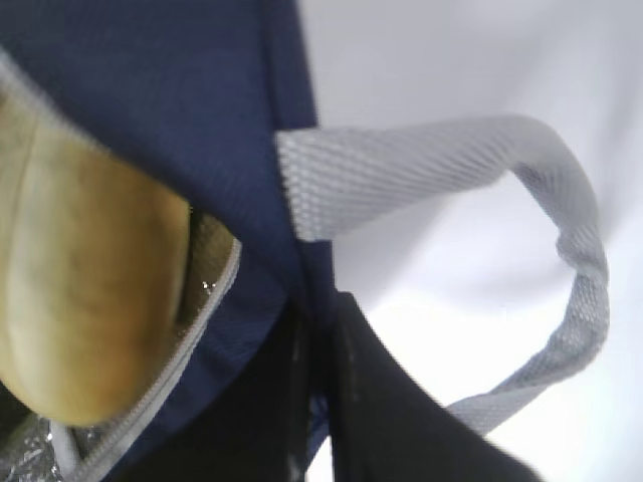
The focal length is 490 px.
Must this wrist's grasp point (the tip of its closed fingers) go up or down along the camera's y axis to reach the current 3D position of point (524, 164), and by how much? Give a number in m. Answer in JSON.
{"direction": "up", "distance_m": 0.051}

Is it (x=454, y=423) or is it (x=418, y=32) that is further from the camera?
(x=418, y=32)

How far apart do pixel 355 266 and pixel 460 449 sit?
19.0cm

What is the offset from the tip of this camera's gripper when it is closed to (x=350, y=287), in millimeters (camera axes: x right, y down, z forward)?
(15, 8, 134)

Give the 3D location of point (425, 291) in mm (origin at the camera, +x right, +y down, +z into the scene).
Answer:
(51, 34, 246)

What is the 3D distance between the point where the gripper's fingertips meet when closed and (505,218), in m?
0.140

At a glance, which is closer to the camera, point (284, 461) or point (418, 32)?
point (284, 461)

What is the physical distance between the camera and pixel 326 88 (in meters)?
0.240

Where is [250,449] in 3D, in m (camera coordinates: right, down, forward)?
(-0.009, 0.028, 0.062)

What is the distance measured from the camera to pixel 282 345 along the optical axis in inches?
3.58

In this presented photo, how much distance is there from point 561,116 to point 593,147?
1.9 centimetres

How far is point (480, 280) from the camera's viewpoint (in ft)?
0.781

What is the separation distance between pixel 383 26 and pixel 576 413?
20.4cm

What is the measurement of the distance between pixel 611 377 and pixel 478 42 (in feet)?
0.541

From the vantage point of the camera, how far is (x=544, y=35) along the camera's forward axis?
0.214 meters

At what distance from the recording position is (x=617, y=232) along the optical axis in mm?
219

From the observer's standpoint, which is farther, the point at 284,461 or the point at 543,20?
the point at 543,20

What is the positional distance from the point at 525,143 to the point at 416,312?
9.6 centimetres

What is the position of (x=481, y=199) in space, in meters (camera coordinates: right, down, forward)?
(0.073, -0.011, 0.229)

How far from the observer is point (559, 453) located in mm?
242

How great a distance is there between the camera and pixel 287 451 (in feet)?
0.202

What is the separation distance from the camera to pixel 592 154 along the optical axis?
0.217m

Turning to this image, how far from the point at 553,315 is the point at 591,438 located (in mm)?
63

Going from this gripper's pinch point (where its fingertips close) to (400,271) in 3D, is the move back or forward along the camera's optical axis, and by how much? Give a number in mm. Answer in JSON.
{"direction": "forward", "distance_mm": 126}

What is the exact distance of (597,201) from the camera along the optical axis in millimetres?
219
